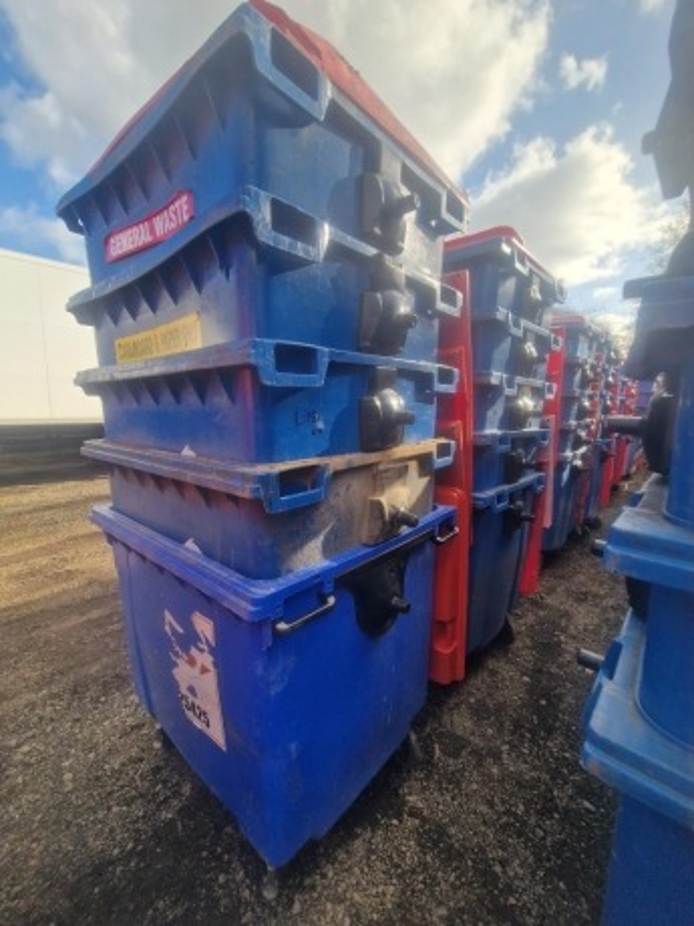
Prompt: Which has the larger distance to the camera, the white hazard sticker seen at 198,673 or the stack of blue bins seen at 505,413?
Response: the stack of blue bins

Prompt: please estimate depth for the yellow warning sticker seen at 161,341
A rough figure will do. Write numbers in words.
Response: one hundred ninety-four centimetres

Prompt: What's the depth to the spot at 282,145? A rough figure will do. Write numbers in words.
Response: one hundred fifty-five centimetres

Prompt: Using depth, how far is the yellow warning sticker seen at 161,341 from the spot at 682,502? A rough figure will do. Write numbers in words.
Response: one hundred eighty-seven centimetres

